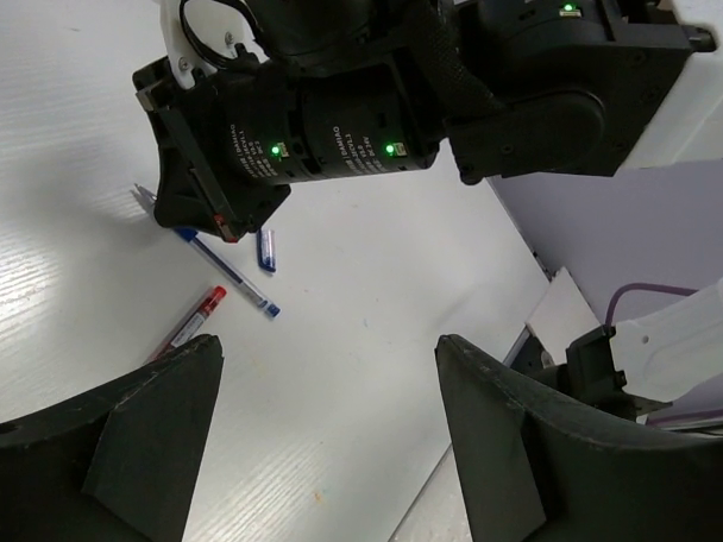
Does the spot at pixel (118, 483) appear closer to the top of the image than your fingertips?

no

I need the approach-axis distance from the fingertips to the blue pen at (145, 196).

17.9 cm

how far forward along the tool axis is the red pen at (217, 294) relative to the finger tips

12.6 cm

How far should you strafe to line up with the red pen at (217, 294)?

8.5 cm left

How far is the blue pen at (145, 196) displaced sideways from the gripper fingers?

13.6 cm left

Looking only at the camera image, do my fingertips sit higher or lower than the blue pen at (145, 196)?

lower

